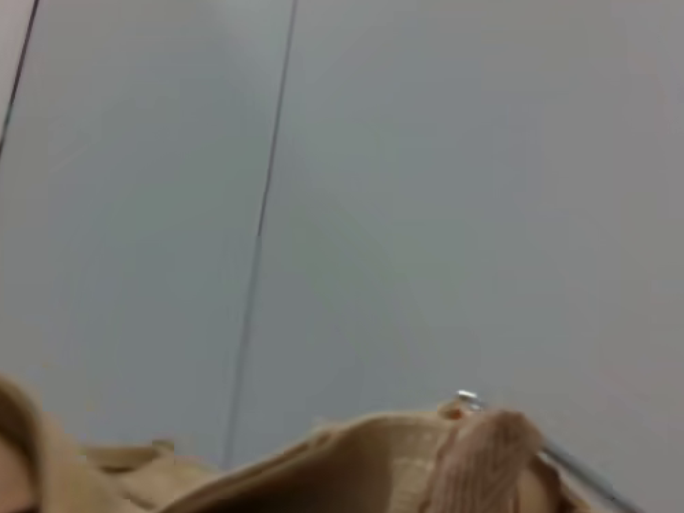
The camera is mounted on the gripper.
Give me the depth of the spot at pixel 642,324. Judging by eye, the spot at pixel 642,324 is 476 millimetres from the camera.
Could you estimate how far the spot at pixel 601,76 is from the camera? Judging by eye, the spot at pixel 601,76 is 534 millimetres from the camera.
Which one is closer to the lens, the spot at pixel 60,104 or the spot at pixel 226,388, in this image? Of the spot at pixel 226,388 and the spot at pixel 60,104, the one nearer the lens is the spot at pixel 226,388.
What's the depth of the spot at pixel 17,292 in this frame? Along the camera's viewing axis, the spot at pixel 17,292 is 823 millimetres out.
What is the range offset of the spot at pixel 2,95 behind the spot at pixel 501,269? Along the depth axis, the spot at pixel 2,95 lies beyond the spot at pixel 501,269 by 365 millimetres.
